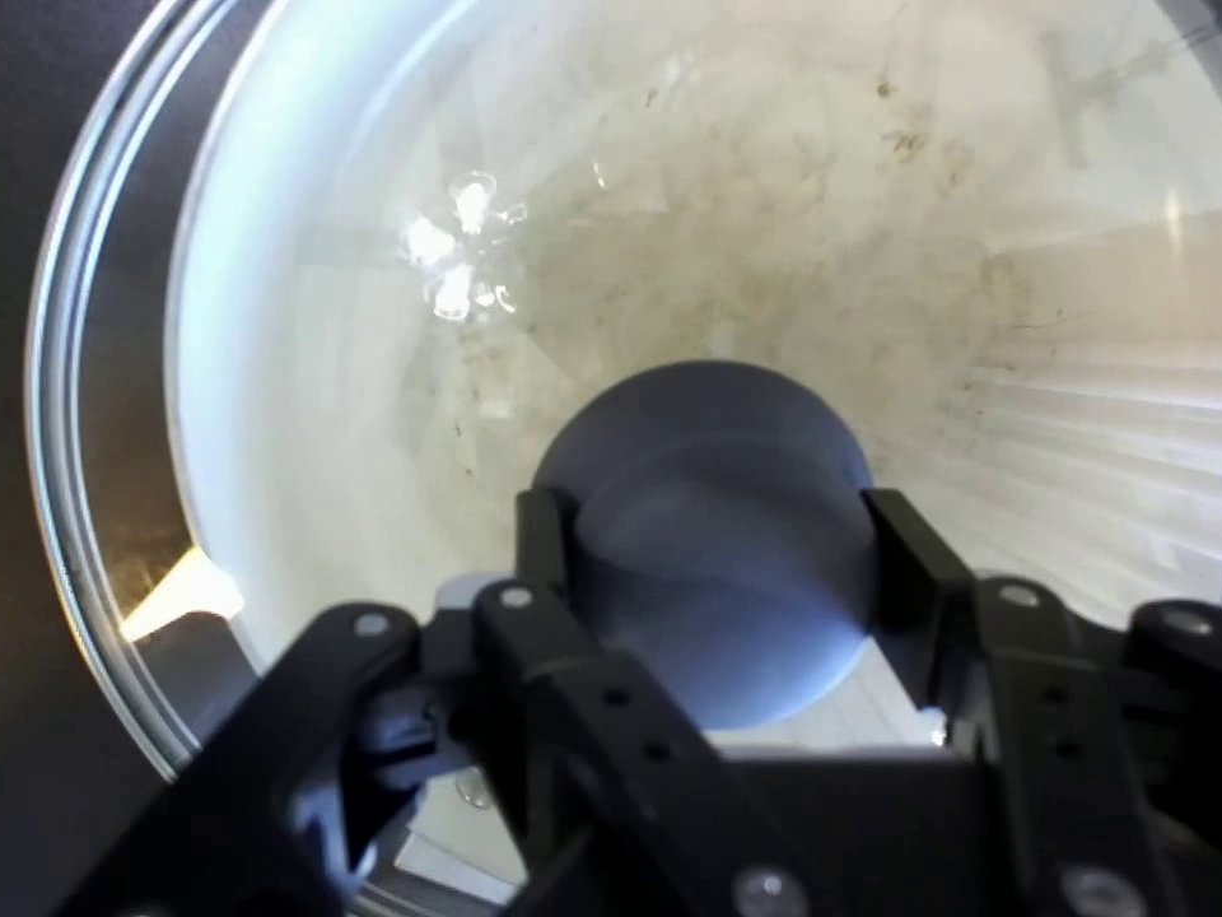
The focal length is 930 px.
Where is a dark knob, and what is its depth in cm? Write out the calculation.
Pixel: (723, 637)
Edges: (671, 365), (771, 722)
Apparent size = sqrt((771 - 671)**2 + (722 - 365)**2) = 371 px
Physical size ~ 6.6 cm
Distance = focal length * physical size / apparent size = 930 * 6.6 / 371 = 16.5 cm
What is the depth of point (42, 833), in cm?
32.0
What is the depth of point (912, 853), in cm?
8.4
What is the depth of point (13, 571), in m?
0.291
